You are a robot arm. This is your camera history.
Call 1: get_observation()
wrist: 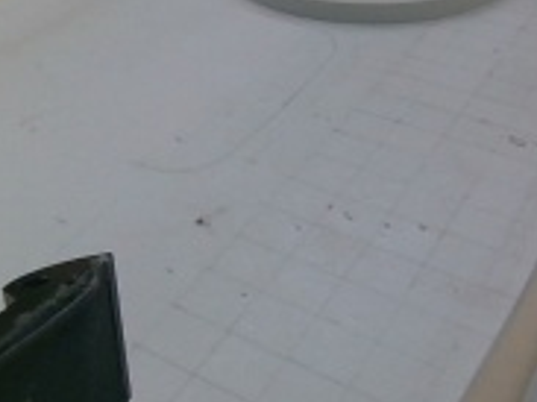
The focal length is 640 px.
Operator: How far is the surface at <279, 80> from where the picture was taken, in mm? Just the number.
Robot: 347
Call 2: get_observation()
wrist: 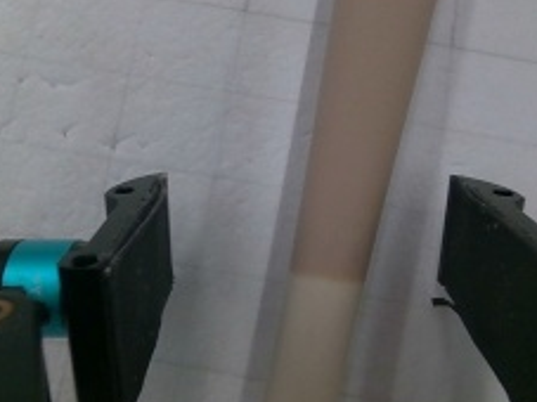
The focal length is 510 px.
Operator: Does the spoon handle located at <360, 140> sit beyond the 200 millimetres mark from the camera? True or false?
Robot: False.
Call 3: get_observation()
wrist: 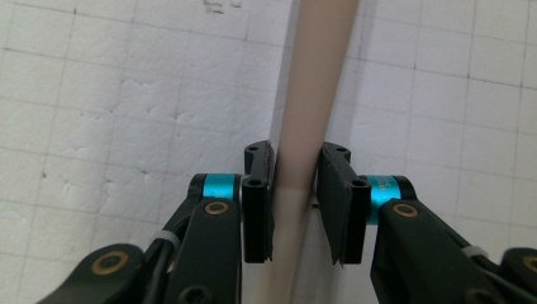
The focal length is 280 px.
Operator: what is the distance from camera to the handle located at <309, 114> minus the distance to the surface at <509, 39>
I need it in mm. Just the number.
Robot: -33
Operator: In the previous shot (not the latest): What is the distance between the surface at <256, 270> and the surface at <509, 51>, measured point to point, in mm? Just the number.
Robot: 77
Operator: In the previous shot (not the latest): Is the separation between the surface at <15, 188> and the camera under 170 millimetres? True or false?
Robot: True.
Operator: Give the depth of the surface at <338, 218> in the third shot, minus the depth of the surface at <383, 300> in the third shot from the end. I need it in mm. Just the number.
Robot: -148
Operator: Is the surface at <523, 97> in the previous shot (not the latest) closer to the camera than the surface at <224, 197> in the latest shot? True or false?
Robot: False.
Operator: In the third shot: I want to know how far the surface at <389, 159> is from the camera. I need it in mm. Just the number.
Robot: 111
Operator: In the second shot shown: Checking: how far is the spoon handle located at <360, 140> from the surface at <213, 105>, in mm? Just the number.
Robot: 36
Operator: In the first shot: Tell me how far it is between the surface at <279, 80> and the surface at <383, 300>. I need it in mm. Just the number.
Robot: 164
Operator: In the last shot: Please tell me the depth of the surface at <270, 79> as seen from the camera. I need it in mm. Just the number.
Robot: 113
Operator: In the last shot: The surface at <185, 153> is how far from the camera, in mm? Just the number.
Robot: 108
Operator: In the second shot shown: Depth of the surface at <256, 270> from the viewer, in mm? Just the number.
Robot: 107
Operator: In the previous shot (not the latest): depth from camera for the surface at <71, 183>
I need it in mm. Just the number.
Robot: 108
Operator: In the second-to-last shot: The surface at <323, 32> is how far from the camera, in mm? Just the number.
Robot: 117
